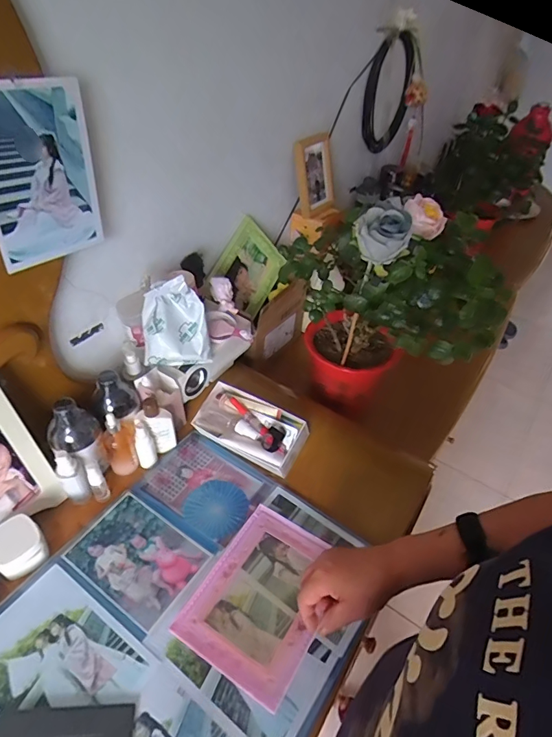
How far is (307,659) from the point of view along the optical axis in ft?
1.816

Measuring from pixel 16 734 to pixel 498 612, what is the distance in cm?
54.6

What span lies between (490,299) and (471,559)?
377 millimetres

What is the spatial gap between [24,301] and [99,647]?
26.04 inches

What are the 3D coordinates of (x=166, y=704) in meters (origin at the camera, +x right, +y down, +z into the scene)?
(-0.127, 0.389, 0.515)

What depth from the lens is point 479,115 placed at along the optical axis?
147.6cm

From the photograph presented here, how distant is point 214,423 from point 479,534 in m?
0.460

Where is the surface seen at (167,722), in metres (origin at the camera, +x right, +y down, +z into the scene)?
(-0.123, 0.400, 0.503)

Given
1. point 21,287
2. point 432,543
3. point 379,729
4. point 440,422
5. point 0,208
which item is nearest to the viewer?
point 379,729

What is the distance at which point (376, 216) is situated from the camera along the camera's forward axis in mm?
570

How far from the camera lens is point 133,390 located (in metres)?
0.735

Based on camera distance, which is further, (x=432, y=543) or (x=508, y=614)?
(x=432, y=543)

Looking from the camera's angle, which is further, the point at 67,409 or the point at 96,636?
the point at 67,409

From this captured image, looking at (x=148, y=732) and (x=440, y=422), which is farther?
(x=440, y=422)

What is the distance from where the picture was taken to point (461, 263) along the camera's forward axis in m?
0.648

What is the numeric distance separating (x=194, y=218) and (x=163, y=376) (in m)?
0.682

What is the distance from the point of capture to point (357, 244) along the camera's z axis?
0.590 meters

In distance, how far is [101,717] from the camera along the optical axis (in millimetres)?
501

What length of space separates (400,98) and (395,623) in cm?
155.3

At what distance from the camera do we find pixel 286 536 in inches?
25.92

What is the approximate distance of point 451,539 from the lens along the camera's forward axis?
44.8cm

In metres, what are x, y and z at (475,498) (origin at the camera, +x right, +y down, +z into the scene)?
(0.705, 0.458, 1.567)

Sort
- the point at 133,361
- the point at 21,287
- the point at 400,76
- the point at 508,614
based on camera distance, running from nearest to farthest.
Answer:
the point at 508,614 → the point at 133,361 → the point at 21,287 → the point at 400,76
